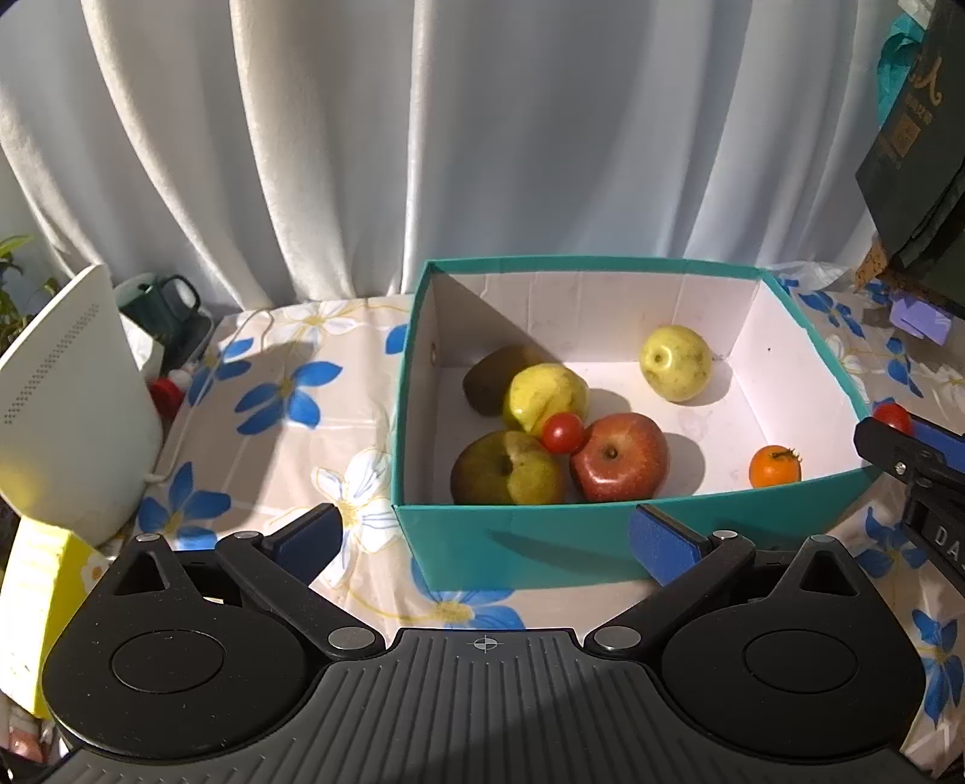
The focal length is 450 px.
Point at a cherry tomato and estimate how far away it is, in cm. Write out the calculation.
Pixel: (561, 436)
Edge pixels: (541, 433), (583, 433)
Span in pixels = 583 − 541 = 42 px
Actual span ≈ 2.6 cm
Depth = focal length × actual span / span in pixels = 450 × 2.6 / 42 = 27.9 cm
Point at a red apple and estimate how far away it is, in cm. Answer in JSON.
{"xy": [621, 461], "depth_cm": 26.7}
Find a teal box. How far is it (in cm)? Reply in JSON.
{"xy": [778, 388], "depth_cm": 31.6}
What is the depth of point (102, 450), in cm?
27.0
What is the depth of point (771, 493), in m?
0.183
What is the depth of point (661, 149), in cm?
40.2
